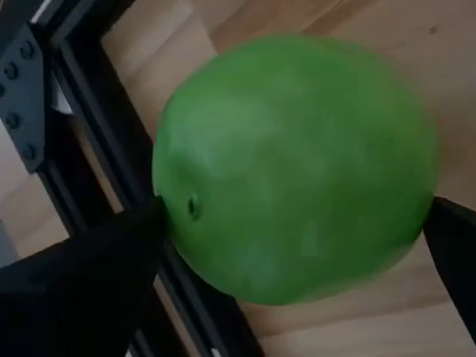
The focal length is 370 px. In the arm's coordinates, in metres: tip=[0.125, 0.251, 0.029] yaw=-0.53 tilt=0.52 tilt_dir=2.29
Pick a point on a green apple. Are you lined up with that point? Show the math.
Green apple: at (294, 168)
Where the gripper would land: (303, 217)
Error right in the picture ≈ 0.007 m, ignoring height (the point only appears left of the landing spot because of the viewpoint)
Error up in the picture ≈ 0.020 m
Picture right, in the arm's axes = (cos(yaw), sin(yaw)) = (cos(-0.53), sin(-0.53)) = (0.863, -0.506)
Picture up, in the arm's axes = (-sin(yaw), cos(yaw)) = (0.506, 0.863)
Move = error right * picture right + error up * picture up = 0.007 * (0.863, -0.506) + 0.020 * (0.506, 0.863) = (0.016, 0.014) m
Goal = tip + move = (0.125, 0.251) + (0.016, 0.014) = (0.141, 0.265) m
Length of the move = sqrt(0.016^2 + 0.014^2) = 0.021 m
Lined up (within 0.02 m)? 0.021 >= 0.02, so no
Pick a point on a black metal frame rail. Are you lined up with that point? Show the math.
Black metal frame rail: at (102, 114)
Where the gripper would land: (303, 217)
Error right in the picture ≈ -0.125 m
Error up in the picture ≈ 0.024 m
Picture right, in the arm's axes = (cos(yaw), sin(yaw)) = (cos(-0.53), sin(-0.53)) = (0.863, -0.506)
Picture up, in the arm's axes = (-sin(yaw), cos(yaw)) = (0.506, 0.863)
Move = error right * picture right + error up * picture up = -0.125 * (0.863, -0.506) + 0.024 * (0.506, 0.863) = (-0.096, 0.084) m
Goal = tip + move = (0.125, 0.251) + (-0.096, 0.084) = (0.029, 0.335) m
Length of the move = sqrt((-0.096)^2 + 0.084^2) = 0.128 m
Lined up (within 0.02 m)? 0.128 >= 0.02, so no
